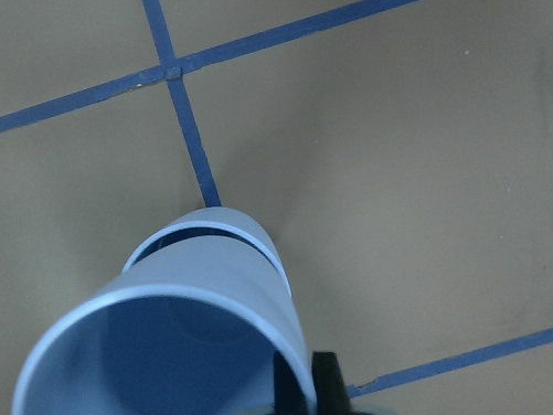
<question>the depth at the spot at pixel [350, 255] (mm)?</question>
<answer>Close to 332 mm.</answer>
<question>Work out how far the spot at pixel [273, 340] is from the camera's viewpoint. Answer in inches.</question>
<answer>Close to 5.3 in.</answer>
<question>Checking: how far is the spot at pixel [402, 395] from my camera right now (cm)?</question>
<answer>Roughly 34.9 cm.</answer>
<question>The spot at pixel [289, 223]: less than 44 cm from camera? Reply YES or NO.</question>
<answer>YES</answer>
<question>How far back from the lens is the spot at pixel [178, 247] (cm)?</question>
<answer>About 19.3 cm.</answer>
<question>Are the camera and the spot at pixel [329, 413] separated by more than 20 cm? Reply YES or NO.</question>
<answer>NO</answer>
